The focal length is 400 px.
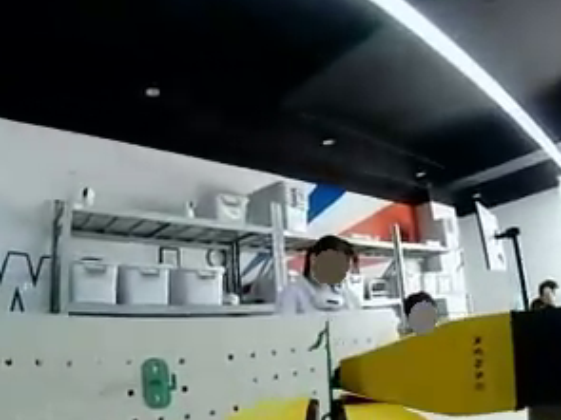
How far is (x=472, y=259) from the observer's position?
199.21 inches

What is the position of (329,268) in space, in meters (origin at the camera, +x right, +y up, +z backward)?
(0.226, -0.272, -1.840)

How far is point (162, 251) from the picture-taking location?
2.97 meters

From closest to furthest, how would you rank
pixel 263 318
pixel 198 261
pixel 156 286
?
pixel 263 318, pixel 156 286, pixel 198 261

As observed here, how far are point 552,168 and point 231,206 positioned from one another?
4.46m

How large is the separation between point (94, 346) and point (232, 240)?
9.638 ft

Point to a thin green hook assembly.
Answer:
(329, 369)

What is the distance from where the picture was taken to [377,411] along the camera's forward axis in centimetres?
9.2

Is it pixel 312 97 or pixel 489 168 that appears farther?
pixel 489 168

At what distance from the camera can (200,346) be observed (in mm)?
346

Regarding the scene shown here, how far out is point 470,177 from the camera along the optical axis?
494.0 centimetres

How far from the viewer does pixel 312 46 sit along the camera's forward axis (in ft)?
8.83

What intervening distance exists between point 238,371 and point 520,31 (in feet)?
10.53

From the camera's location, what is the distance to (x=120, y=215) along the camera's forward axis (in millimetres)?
2326

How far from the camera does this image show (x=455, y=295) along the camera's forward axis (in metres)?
4.49

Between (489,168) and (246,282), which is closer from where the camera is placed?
(246,282)

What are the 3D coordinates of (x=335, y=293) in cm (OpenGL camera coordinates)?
(25.4, -39.1, -184.4)

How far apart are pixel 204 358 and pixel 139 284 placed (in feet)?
6.68
